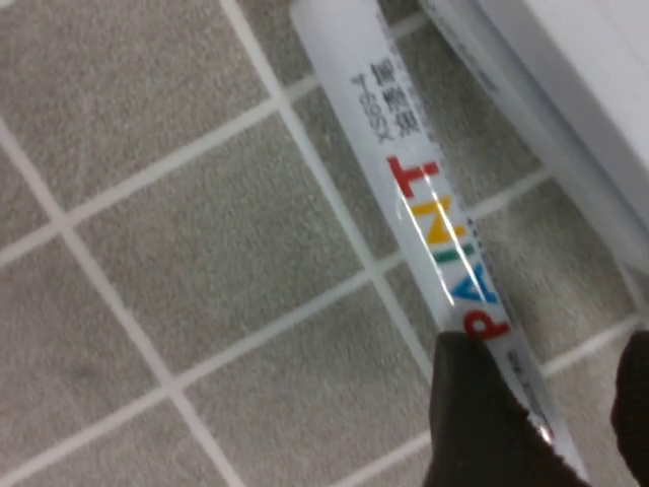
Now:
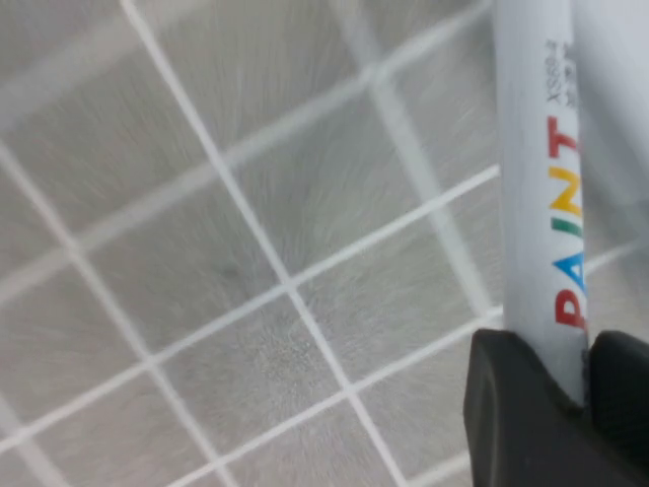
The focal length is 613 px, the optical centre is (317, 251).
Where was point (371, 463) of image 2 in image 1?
out of view
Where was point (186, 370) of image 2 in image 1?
out of view
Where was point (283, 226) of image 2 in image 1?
[160, 302]
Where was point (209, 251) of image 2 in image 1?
[47, 340]
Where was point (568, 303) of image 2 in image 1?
moved
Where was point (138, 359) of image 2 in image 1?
out of view
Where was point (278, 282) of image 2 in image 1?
[157, 381]
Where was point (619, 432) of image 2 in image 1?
on the gripper
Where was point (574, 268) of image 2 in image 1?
moved
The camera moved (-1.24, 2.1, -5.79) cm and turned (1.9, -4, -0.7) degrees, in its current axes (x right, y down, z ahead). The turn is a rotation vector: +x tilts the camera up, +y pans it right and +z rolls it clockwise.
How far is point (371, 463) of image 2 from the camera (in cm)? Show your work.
Same point in image 1: out of view, so can't triangulate
Depth by eye ≈ 20.0 cm
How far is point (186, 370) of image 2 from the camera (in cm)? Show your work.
Same point in image 1: out of view, so can't triangulate
Depth by eye ≈ 19.1 cm
